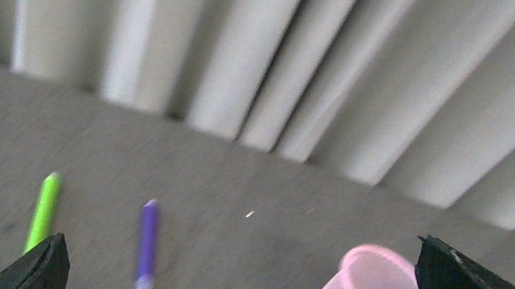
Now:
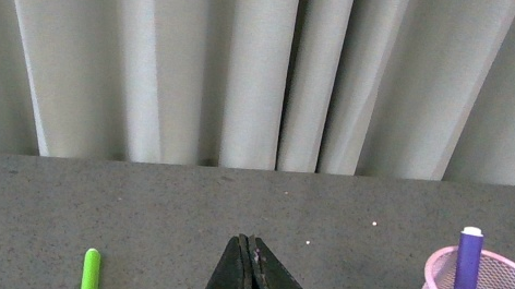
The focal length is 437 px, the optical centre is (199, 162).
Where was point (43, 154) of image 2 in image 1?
[17, 67]
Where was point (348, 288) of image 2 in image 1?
[275, 261]
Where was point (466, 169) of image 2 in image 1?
[400, 180]
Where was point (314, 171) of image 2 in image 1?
[271, 149]
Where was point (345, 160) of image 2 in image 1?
[301, 146]
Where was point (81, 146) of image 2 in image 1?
[57, 70]
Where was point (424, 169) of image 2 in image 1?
[366, 172]
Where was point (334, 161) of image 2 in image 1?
[290, 145]
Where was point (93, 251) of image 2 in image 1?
[53, 177]
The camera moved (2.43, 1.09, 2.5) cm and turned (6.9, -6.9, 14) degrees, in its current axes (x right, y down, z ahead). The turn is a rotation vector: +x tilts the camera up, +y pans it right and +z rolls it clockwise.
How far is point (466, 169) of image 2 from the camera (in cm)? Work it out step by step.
Match in image 1: (400, 180)
Lens distortion: small
With the camera's turn undone = (400, 180) rotated by (-6.9, 6.9, -14) degrees = (474, 176)
Shift in x = 474 - 466 = 8 px, too small to triangulate
Estimated depth ≈ 63.5 cm
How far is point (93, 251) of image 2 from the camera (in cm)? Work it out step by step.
Match in image 1: (53, 177)
Lens distortion: small
With the camera's turn undone = (53, 177) rotated by (-6.9, 6.9, -14) degrees = (121, 257)
Shift in x = 121 - 93 = 28 px
Pixels from centre = 121 - 199 = -78 px
Depth = (focal length · move right - pixels from centre · move ahead) / shift = (437 · 2.43 - (-78) · 2.5) / 28 = (1061.91 - (-195)) / 28 = 1256.91 / 28 = 44.9 cm
